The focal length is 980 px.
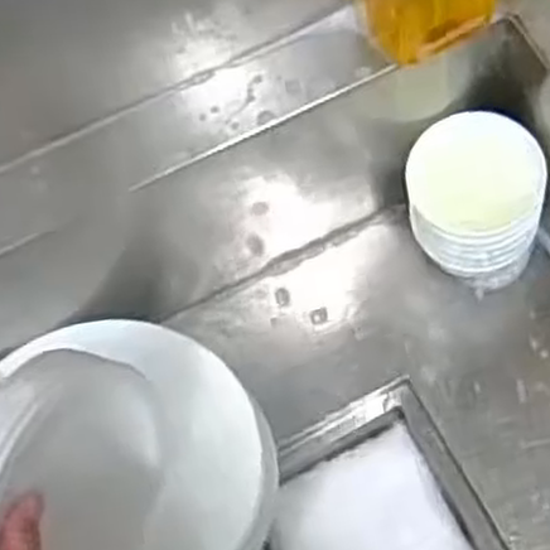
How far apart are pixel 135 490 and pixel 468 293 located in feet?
1.089

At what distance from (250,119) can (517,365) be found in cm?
30.4

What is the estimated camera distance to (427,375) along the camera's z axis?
0.809 metres

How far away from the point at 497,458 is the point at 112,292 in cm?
35.6

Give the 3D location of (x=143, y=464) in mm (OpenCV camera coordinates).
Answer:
(-88, 130, 683)

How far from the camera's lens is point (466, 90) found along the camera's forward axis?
2.530ft

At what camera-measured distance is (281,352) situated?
33.33 inches

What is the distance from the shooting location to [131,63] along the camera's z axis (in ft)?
2.253

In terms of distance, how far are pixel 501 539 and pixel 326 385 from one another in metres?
0.195

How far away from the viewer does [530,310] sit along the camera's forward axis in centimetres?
82.0

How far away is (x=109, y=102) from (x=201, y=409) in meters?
0.230

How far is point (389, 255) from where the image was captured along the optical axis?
852 millimetres

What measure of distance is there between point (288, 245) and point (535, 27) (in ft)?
0.986

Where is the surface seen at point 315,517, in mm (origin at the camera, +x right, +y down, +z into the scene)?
(36, 208, 831)

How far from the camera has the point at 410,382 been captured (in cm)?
81.2

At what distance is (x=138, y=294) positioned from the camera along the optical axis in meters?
0.866

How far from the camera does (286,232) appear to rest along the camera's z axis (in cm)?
88.8

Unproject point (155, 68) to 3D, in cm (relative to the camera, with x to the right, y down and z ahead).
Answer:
(-7.9, -14.1, 69.5)
